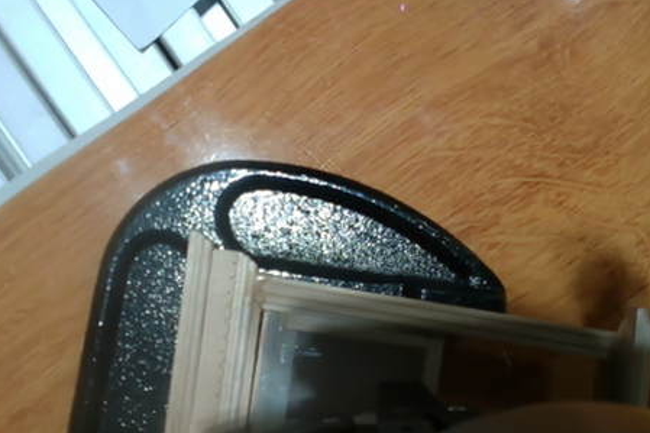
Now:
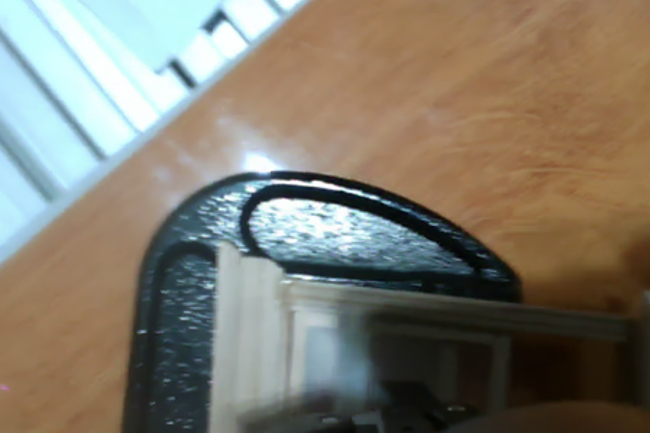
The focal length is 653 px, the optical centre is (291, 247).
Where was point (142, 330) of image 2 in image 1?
[101, 322]
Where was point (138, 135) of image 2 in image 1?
[112, 114]
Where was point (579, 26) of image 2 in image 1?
[579, 37]
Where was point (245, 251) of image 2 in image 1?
[219, 243]
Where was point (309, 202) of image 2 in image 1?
[292, 195]
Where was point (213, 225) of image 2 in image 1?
[188, 213]
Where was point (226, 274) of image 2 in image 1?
[197, 266]
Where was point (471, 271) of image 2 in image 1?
[454, 277]
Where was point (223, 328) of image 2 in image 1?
[189, 324]
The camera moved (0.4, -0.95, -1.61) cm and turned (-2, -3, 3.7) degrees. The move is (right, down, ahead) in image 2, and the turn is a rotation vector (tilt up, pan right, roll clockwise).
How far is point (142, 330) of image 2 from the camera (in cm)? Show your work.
Match in image 1: (101, 322)
Lens distortion: small
With the camera's turn undone = (101, 322) rotated by (2, 3, -3.7) degrees = (143, 309)
Parallax in y = 309 - 330 = -21 px
Pixels from centre = 309 - 247 = 62 px
Depth = (focal length * move down - pixels from centre * move ahead) / parallax = (653 * (-0.95) - 62 * (-1.61)) / (-21) = (-620.35 - (-99.82)) / (-21) = -520.53 / (-21) = 24.8 cm
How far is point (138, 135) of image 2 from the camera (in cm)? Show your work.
Match in image 1: (112, 114)
Lens distortion: small
With the camera's turn undone = (112, 114) rotated by (2, 3, -3.7) degrees = (138, 103)
Parallax in y = 103 - 135 = -32 px
Pixels from centre = 103 - 247 = -144 px
Depth = (focal length * move down - pixels from centre * move ahead) / parallax = (653 * (-0.95) - (-144) * (-1.61)) / (-32) = (-620.35 - 231.84) / (-32) = -852.19 / (-32) = 26.6 cm
